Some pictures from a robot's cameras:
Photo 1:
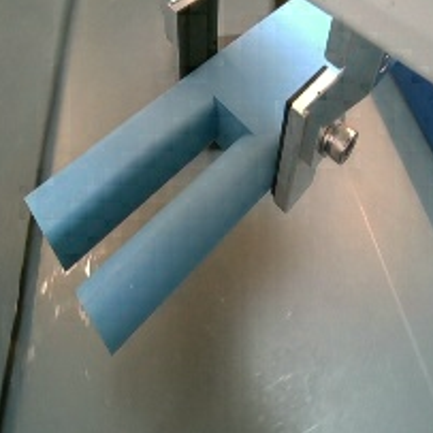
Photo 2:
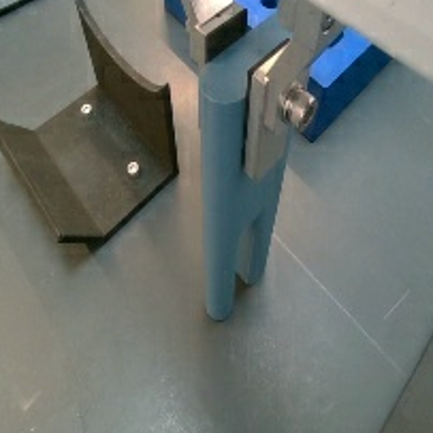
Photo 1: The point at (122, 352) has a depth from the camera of 8.2 inches.
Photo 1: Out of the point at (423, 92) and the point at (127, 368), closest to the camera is the point at (127, 368).
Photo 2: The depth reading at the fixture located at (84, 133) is 12.1 inches.
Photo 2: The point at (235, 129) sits 5.0 inches from the camera.
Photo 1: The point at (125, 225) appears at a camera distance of 9.8 inches.
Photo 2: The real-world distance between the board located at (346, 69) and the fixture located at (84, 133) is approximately 9.4 inches.
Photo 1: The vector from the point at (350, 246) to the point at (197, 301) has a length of 4.6 inches.
